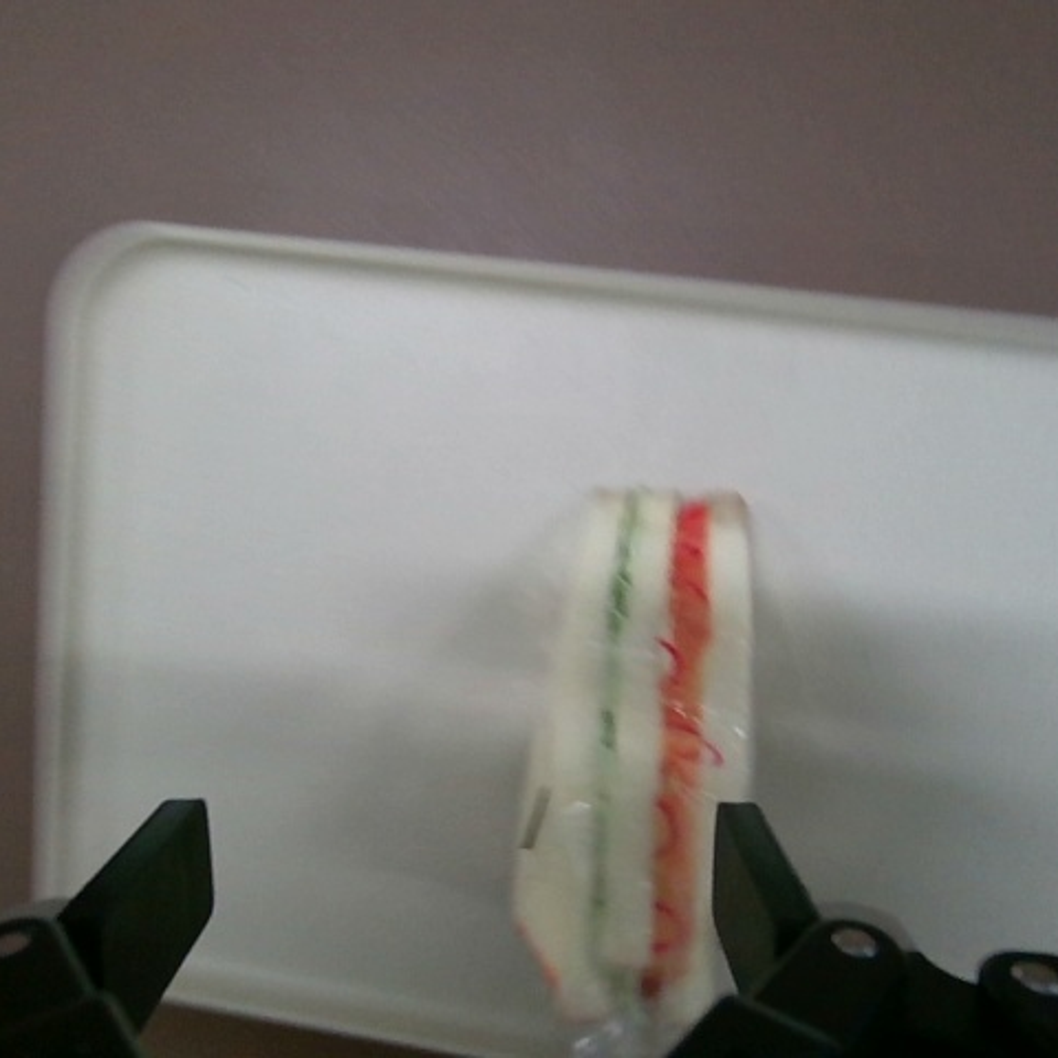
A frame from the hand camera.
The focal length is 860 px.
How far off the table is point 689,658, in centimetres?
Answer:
5.4
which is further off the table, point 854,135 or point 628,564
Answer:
point 628,564
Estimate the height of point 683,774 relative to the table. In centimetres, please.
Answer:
5.7
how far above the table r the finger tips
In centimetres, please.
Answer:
12.3
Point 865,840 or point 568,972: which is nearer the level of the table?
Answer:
point 865,840
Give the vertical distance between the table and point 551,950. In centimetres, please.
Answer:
5.9
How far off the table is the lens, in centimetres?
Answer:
27.6
